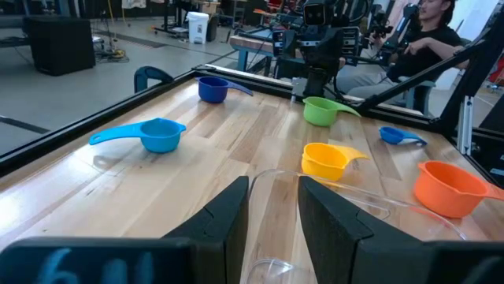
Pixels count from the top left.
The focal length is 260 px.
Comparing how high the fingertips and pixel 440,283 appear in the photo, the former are higher.
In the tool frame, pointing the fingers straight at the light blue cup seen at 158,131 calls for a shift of 17.0 cm to the left and 7.0 cm down.
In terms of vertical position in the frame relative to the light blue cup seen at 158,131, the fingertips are further down.
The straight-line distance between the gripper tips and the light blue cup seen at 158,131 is 36.2 cm.
